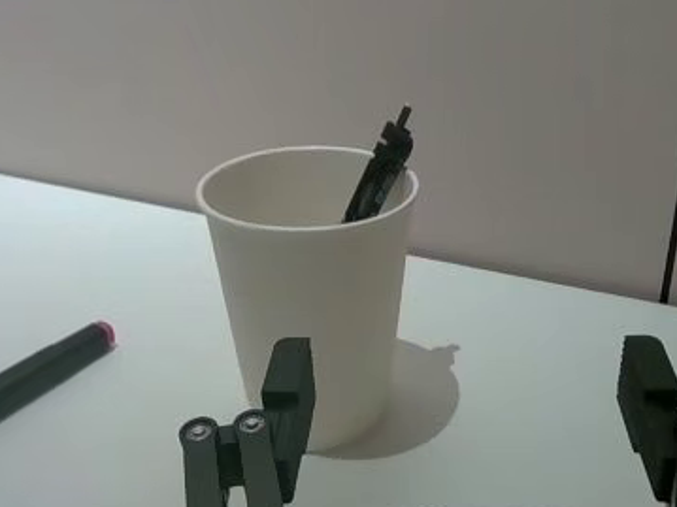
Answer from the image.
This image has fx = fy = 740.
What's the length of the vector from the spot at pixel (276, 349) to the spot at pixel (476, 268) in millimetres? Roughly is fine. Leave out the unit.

320

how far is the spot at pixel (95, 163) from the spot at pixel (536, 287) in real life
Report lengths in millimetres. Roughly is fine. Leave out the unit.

350

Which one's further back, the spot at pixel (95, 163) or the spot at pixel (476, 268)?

spot at pixel (95, 163)

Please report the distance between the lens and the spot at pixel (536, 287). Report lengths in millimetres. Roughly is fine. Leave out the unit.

444

